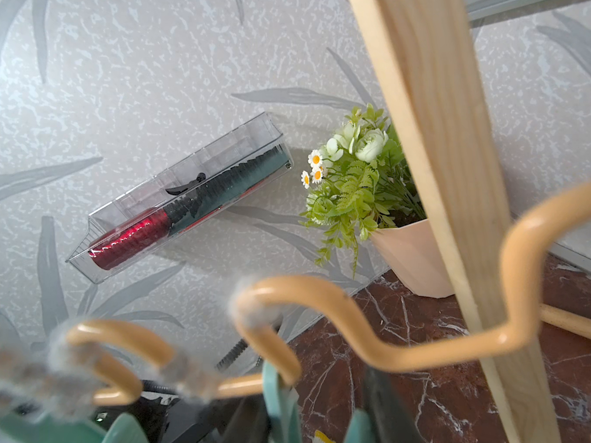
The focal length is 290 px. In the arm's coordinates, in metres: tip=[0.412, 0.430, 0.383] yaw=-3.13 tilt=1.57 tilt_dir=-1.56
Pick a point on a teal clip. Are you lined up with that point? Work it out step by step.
Teal clip: at (280, 402)
Spot straight below the gripper: (320, 369)
Error right in the picture ≈ -0.005 m
Error up in the picture ≈ -0.015 m
Picture right, in the arm's axes = (cos(yaw), sin(yaw)) = (cos(-3.13), sin(-3.13)) = (-1.000, -0.012)
Picture up, in the arm's axes = (-sin(yaw), cos(yaw)) = (0.012, -1.000)
Move = error right × picture right + error up × picture up = -0.005 × (-1.000, -0.012) + (-0.015) × (0.012, -1.000) = (0.005, 0.015) m
Target = tip + move = (0.412, 0.430) + (0.005, 0.015) = (0.417, 0.445) m
Distance to move = √(0.005² + 0.015²) = 0.016 m
Lined up (within 0.02 m)? 0.016 < 0.02, so yes
